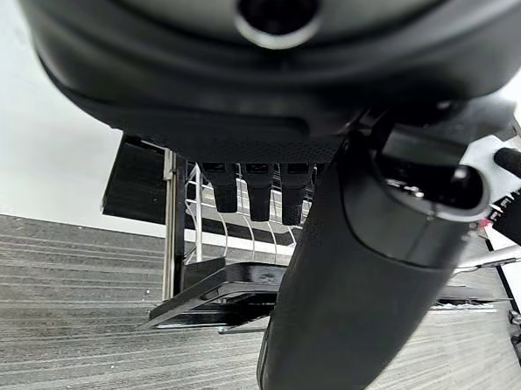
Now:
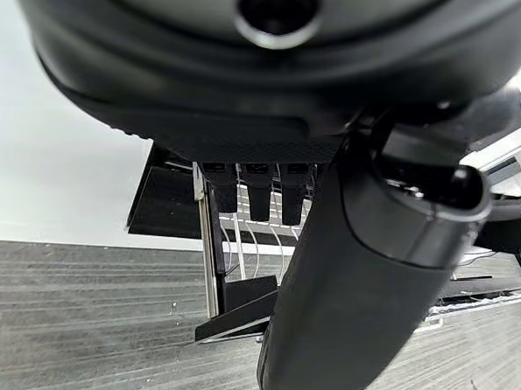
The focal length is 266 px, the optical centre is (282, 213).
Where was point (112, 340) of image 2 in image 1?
[78, 322]
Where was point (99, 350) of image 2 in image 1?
[63, 331]
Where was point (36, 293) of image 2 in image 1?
[2, 267]
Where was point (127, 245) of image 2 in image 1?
[103, 226]
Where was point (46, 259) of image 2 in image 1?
[16, 233]
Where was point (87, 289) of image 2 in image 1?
[56, 268]
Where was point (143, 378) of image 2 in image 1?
[107, 364]
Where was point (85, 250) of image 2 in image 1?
[58, 227]
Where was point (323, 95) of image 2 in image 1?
on the gripper
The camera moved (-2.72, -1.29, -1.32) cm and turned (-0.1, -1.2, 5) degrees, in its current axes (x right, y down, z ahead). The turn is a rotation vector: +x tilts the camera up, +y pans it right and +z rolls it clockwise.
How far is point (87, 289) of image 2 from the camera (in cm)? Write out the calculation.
In image 1: (56, 268)
Lens distortion: small
With the camera's turn undone = (56, 268) rotated by (0.1, 1.2, -5) degrees = (71, 285)
Parallax in x = 71 - 87 = -16 px
Pixels from centre = 71 - 282 = -211 px
Depth = (focal length * move right - pixels from centre * move ahead) / parallax = (266 * (-2.72) - (-211) * (-1.32)) / (-16) = (-723.52 - 278.52) / (-16) = -1002.04 / (-16) = 62.6 cm
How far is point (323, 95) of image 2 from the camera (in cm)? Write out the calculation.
In image 1: it moves with the camera, so can't triangulate
Depth ≈ 5.1 cm
